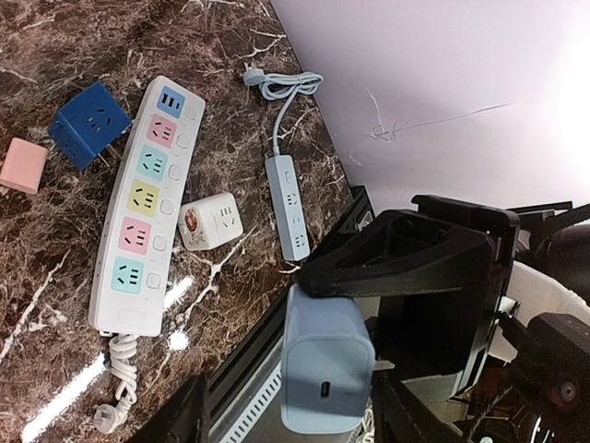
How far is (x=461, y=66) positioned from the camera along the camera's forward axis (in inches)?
20.49

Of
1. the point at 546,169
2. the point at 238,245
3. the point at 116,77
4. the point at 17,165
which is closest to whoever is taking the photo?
the point at 17,165

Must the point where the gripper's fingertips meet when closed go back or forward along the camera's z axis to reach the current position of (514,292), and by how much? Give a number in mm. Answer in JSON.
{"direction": "forward", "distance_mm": 35}

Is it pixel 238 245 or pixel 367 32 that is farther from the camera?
pixel 367 32

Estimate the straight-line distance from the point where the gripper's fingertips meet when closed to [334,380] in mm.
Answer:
15

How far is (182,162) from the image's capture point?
1.177ft

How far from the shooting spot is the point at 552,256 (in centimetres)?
14.7

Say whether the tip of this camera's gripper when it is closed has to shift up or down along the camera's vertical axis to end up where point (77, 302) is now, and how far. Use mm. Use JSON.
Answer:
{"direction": "down", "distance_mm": 28}

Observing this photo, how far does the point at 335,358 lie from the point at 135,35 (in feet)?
1.45

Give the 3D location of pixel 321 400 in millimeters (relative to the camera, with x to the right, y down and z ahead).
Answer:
(11, 56, 89)

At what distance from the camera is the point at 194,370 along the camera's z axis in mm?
371

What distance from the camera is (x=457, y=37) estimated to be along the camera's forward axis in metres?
0.49

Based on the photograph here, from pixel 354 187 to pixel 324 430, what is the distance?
74.2cm

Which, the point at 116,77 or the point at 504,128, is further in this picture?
the point at 504,128

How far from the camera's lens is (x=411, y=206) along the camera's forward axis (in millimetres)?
756

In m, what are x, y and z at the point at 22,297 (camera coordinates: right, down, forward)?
(-0.256, 0.073, 0.226)

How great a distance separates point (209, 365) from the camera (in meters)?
0.39

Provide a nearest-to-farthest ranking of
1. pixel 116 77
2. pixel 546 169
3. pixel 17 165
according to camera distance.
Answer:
pixel 17 165 → pixel 116 77 → pixel 546 169

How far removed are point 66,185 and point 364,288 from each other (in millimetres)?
312

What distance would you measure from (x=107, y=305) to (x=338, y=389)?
0.27 metres

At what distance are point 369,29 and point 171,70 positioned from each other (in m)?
0.43

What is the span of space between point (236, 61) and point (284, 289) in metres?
0.39

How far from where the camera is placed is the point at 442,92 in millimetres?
570

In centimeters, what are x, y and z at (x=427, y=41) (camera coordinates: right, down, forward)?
(28.5, -36.9, 52.9)

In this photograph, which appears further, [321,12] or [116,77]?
[321,12]

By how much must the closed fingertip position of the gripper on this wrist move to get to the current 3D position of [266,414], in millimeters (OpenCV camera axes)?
(-35, 259, 359)

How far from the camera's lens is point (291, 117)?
587mm
